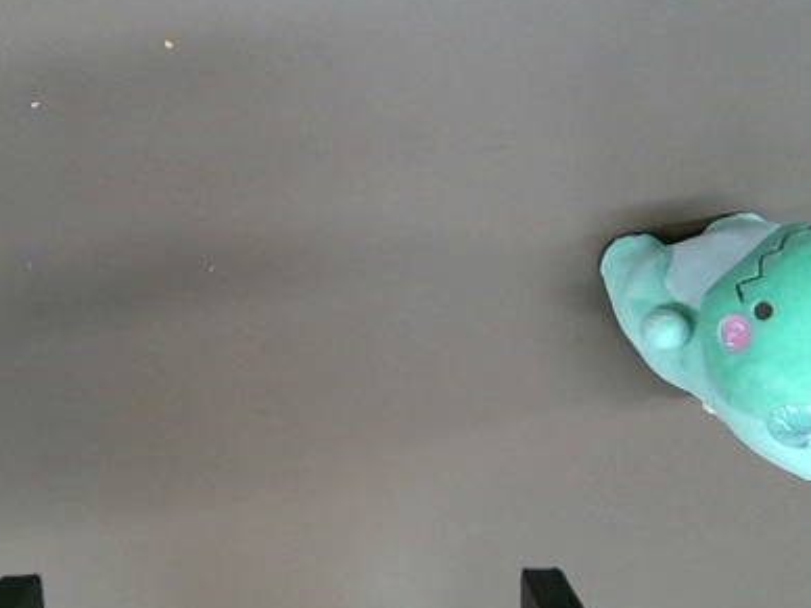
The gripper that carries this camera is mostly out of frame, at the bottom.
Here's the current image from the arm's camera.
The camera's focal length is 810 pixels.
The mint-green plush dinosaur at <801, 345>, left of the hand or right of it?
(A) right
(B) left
A
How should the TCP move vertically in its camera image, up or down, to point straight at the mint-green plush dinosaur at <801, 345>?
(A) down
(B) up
B
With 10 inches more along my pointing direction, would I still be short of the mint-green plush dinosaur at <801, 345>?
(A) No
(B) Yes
A
